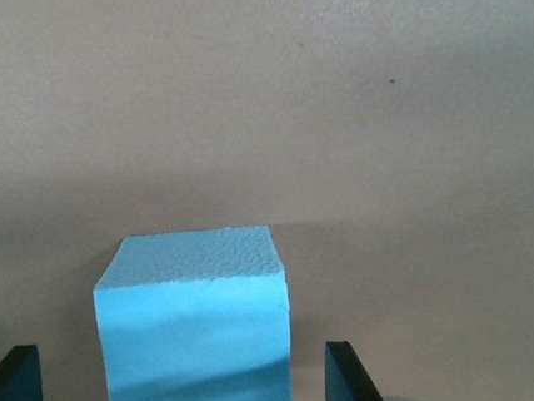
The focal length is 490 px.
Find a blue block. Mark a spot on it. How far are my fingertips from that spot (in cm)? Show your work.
Where the fingertips would meet: pixel (183, 352), depth ≈ 16.4 cm
Blue block: pixel (196, 355), depth ≈ 13.7 cm
Forward = object depth - fingertip depth = 13.7 - 16.4 = -2.7 cm
Right of the fingertips ≈ 0.5 cm
Down from the fingertips ≈ -0.9 cm
Distance = √(forward² + right² + down²) = √((-2.7)² + 0.5² + (-0.9)²) = 2.9 cm
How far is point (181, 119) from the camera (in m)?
0.192
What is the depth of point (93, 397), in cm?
21.0
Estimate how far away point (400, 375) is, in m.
0.210
